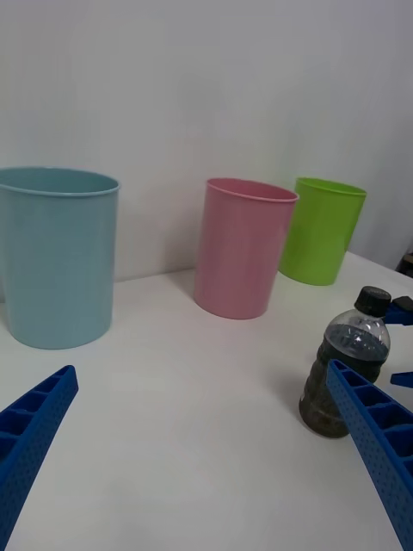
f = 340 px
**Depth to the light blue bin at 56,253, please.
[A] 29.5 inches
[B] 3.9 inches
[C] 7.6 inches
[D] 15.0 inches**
D

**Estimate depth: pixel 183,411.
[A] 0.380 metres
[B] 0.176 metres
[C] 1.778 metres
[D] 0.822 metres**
A

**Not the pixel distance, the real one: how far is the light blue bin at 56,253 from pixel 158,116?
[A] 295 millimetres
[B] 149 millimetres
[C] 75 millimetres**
A

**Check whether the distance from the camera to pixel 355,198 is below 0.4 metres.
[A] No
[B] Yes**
A

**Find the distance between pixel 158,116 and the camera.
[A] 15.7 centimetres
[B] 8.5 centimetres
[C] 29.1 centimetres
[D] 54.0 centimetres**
D

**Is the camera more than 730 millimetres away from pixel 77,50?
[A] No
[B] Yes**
A

